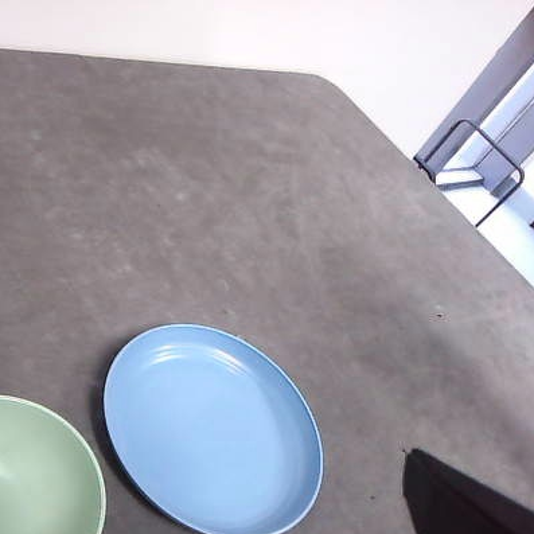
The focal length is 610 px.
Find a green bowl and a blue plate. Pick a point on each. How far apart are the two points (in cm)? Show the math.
Green bowl: at (23, 531), depth ≈ 40.5 cm
Blue plate: at (214, 431), depth ≈ 52.6 cm
Difference in the image plane ≈ 14.0 cm
Depth difference = 52.6 − 40.5 = 12.1 cm
Total distance = √(difference in the image plane² + depth difference²) = √(14.0² + 12.1²) = 18.5 cm
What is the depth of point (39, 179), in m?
0.652
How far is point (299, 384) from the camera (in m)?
0.617
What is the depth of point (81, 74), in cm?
82.5
